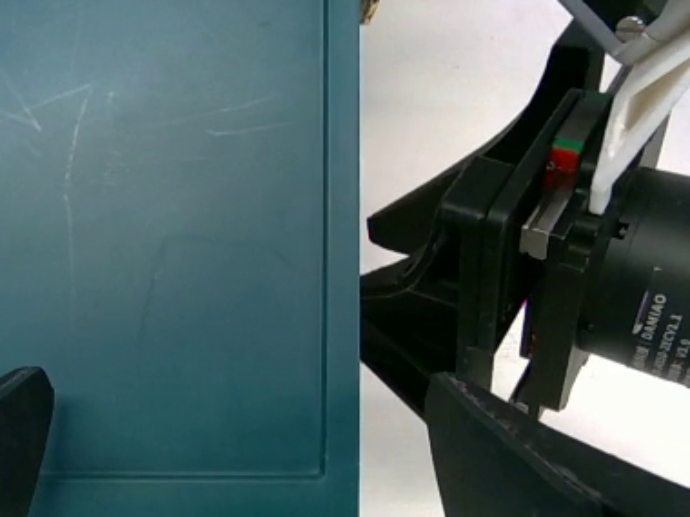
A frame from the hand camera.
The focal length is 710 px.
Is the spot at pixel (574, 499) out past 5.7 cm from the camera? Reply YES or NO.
YES

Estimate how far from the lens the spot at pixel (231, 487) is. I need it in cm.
15.0 cm

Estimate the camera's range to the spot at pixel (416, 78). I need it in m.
0.425 m

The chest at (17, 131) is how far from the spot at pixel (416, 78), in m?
0.303 m

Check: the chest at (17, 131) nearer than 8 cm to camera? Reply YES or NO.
NO

